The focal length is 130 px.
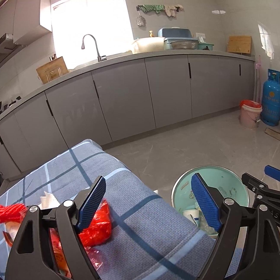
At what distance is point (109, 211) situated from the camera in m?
0.203

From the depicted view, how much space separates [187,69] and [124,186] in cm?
115.5

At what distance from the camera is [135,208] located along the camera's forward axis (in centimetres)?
20.1

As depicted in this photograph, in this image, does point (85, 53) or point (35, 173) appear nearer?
point (35, 173)

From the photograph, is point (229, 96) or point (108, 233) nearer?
point (108, 233)

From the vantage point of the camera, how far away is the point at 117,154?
1162mm

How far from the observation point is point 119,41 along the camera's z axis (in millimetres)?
1219

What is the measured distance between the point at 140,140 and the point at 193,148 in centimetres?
50.7

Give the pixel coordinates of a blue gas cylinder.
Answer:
(272, 99)

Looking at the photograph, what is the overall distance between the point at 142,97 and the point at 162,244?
3.477ft

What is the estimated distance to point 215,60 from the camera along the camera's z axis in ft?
3.346

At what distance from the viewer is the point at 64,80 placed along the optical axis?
840 mm

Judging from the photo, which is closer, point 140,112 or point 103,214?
point 103,214

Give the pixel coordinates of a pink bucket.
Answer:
(250, 114)

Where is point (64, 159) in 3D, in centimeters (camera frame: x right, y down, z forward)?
(-23.7, 5.9, 36.6)

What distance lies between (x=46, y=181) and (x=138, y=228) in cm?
28.6

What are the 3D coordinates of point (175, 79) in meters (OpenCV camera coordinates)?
(0.310, -0.532, 1.054)

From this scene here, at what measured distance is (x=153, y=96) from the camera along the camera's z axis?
3.585ft

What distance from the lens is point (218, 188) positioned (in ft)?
1.214
